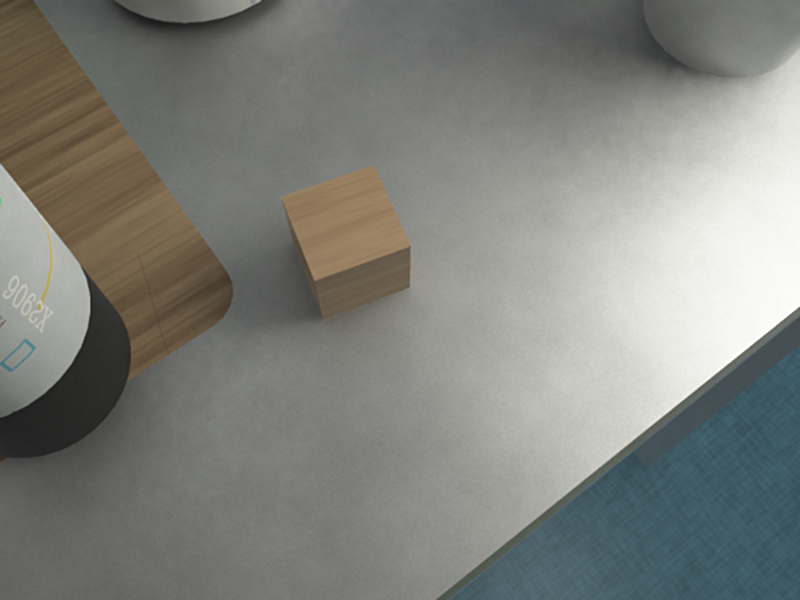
Input: What's the range from the camera to the block at (348, 241)?
Output: 258 mm
Input: What distance is the spot at (692, 19) from the camera at?
Output: 297 mm
Input: Distance of the spot at (45, 580) from the lens?
Output: 249 mm
Input: Find the depth of the spot at (486, 468).
Output: 262 mm
